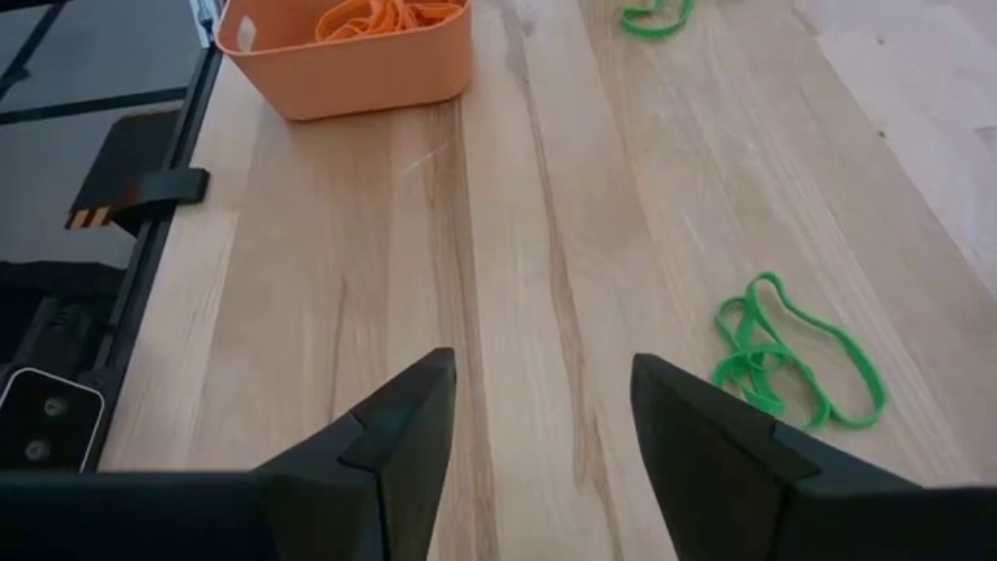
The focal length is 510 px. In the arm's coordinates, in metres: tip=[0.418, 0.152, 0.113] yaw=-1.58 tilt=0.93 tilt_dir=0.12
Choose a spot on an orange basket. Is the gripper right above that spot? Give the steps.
Orange basket: at (368, 72)
Where the gripper would land: (575, 477)
Offset right in the picture: about -0.103 m
Offset up in the picture: about 0.224 m
Picture right, in the arm's axes = (cos(yaw), sin(yaw)) = (cos(-1.58), sin(-1.58)) = (-0.009, -1.000)
Picture up, in the arm's axes = (-sin(yaw), cos(yaw)) = (1.000, -0.009)
Move = offset right * picture right + offset up * picture up = -0.103 * (-0.009, -1.000) + 0.224 * (1.000, -0.009) = (0.225, 0.101) m
Target = tip + move = (0.418, 0.152) + (0.225, 0.101) = (0.643, 0.253) m
Distance to move = sqrt(0.225^2 + 0.101^2) = 0.247 m
Lined up (within 0.02 m)? 0.247 >= 0.02, so no
